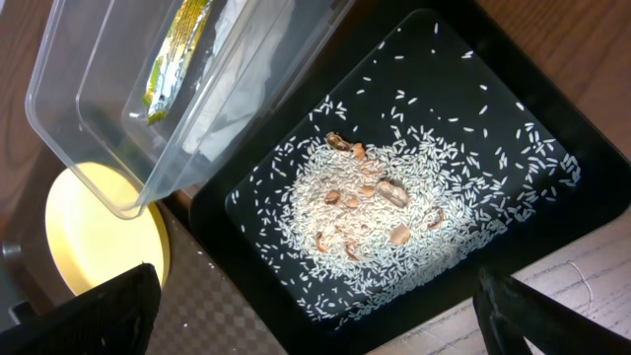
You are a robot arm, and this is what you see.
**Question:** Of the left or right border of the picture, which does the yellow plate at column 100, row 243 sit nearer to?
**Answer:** left

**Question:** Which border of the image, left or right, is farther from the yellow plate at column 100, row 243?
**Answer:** right

